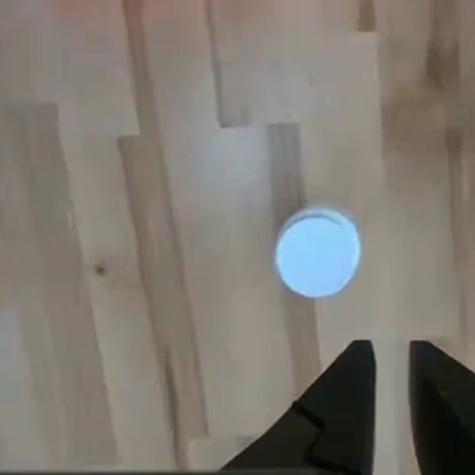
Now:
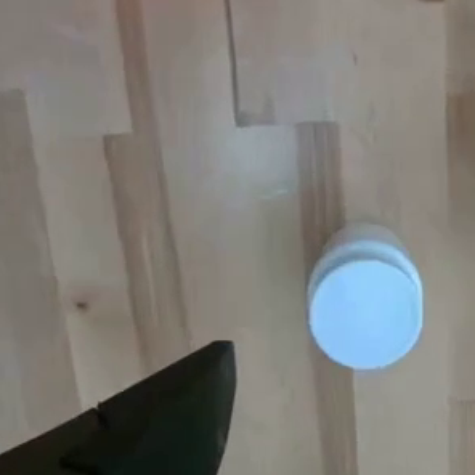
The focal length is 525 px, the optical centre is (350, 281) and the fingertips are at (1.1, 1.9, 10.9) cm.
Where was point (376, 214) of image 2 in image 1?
[329, 192]
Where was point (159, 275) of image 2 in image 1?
[162, 246]
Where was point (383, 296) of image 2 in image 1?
[327, 243]
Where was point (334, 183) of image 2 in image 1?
[297, 170]
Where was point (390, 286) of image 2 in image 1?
[332, 236]
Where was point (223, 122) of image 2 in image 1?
[210, 125]
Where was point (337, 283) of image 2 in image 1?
[292, 235]
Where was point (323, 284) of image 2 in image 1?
[282, 239]
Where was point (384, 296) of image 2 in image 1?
[328, 243]
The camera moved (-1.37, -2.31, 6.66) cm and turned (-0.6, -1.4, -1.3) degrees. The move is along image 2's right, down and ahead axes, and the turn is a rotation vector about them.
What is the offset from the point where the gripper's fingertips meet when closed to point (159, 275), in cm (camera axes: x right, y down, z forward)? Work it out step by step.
Match in image 1: (162, 246)
Lens distortion: small
Corrected for the turn = (162, 246) rotated by (0.6, 1.4, 1.3) degrees = (177, 237)
Shift in y = 237 − 275 = -38 px
Pixels from centre = 237 − 281 = -44 px
Depth = (focal length × move down − pixels from centre × move ahead) / shift = (525 × (-2.31) − (-44) × 6.66) / (-38) = (-1212.75 − (-293.04)) / (-38) = -919.71 / (-38) = 24.2 cm
Right of the camera = (x − centre x) × depth / focal length = (159 − 350) × 24.2 / 525 = -8.8 cm
Down from the camera = (y − centre y) × depth / focal length = (275 − 281) × 24.2 / 525 = -0.3 cm
From the fingertips = (right, down, depth) − fingertips = (-8.8, -0.3, 24.2) − (1.1, 1.9, 10.9) = (-9.9, -2.2, 13.3) cm
Is that point where the fingertips would close? no
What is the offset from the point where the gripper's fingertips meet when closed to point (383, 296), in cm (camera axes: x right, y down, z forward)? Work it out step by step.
Match in image 1: (327, 243)
Lens distortion: small
Corrected for the turn = (327, 243) rotated by (0.6, 1.4, 1.3) degrees = (341, 237)
Shift in y = 237 − 296 = -59 px
Pixels from centre = 237 − 281 = -44 px
Depth = (focal length × move down − pixels from centre × move ahead) / shift = (525 × (-2.31) − (-44) × 6.66) / (-59) = (-1212.75 − (-293.04)) / (-59) = -919.71 / (-59) = 15.6 cm
Right of the camera = (x − centre x) × depth / focal length = (383 − 350) × 15.6 / 525 = 1.0 cm
Down from the camera = (y − centre y) × depth / focal length = (296 − 281) × 15.6 / 525 = 0.4 cm
From the fingertips = (right, down, depth) − fingertips = (1.0, 0.4, 15.6) − (1.1, 1.9, 10.9) = (-0.1, -1.5, 4.7) cm
Is that point where the fingertips would close? no
